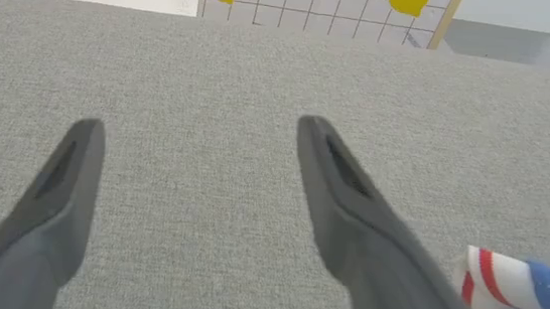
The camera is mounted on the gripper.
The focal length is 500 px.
Distance of the surface at [156, 229] relative to the surface at [409, 306] in cm? Just the number. Answer: 17.4
The surface at [156, 229] vs the surface at [409, 306], which is nearer the lens? Answer: surface at [409, 306]
What distance separates the surface at [511, 48] from the camera in cm? Just the number. Answer: 124.8
Now find how far the surface at [220, 299] is from the surface at [25, 277]. Use cm. Just the number. Answer: 15.1
Tell me the distance from the viewpoint to the surface at [25, 277]. Use cm. Just the number. Answer: 6.9
What is the depth value of the surface at [220, 299] in cm? Just the number. Answer: 21.4
